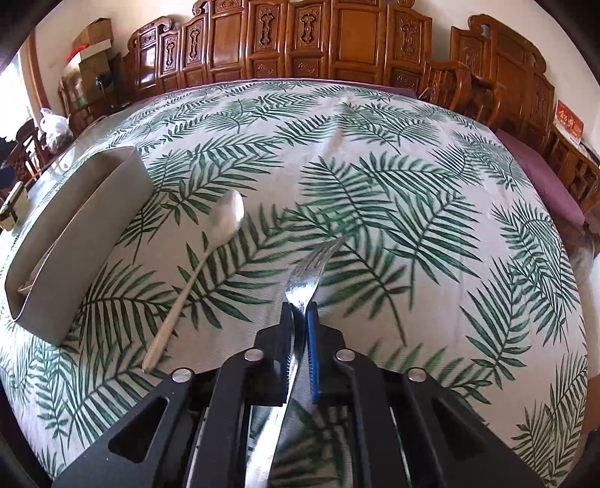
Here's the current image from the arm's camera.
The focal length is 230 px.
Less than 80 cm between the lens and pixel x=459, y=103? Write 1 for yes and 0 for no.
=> 1
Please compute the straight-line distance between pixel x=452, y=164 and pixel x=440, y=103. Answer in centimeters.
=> 56.3 cm
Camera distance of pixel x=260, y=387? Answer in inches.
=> 2.6 in
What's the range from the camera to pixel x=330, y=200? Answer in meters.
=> 0.185 m
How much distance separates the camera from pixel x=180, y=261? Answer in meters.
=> 0.155 m
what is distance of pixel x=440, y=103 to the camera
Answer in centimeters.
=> 53.8 cm
